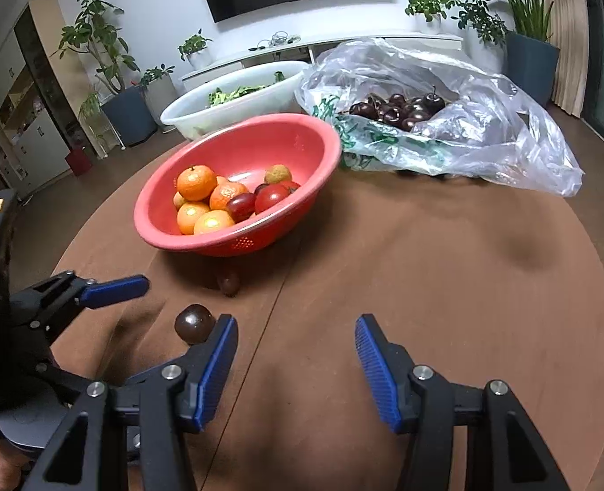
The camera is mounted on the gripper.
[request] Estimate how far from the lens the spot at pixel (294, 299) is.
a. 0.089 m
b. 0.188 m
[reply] b
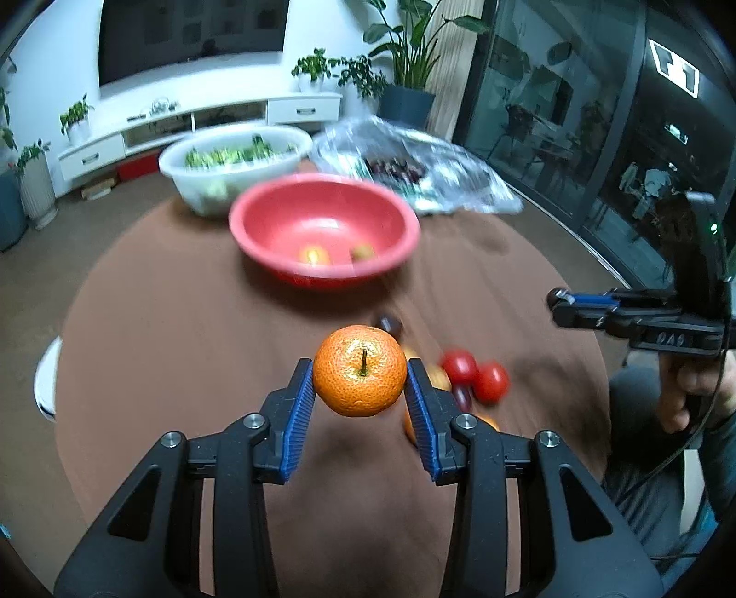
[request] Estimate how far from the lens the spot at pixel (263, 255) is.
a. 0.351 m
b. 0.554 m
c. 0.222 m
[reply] c
